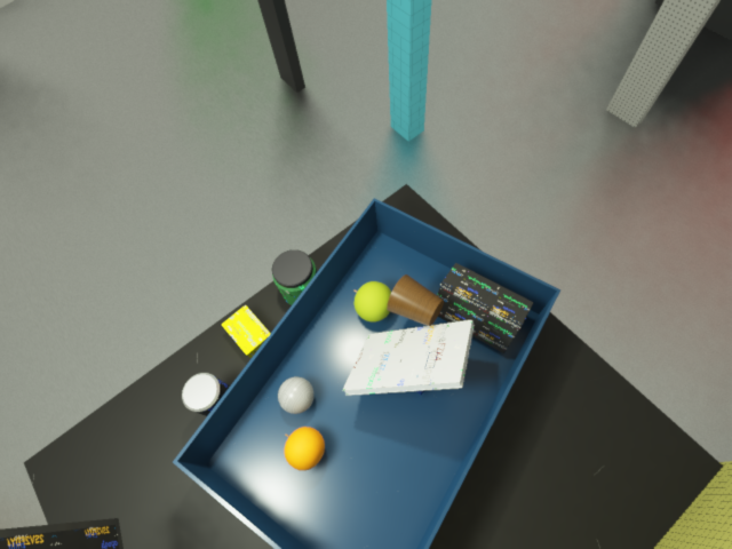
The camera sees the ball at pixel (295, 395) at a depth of 79.4cm.
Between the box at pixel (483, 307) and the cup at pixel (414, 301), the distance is 12.9cm.
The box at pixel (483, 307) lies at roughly 79.8cm from the camera.
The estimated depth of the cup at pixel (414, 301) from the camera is 77.8cm.
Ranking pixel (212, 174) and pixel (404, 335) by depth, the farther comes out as pixel (212, 174).
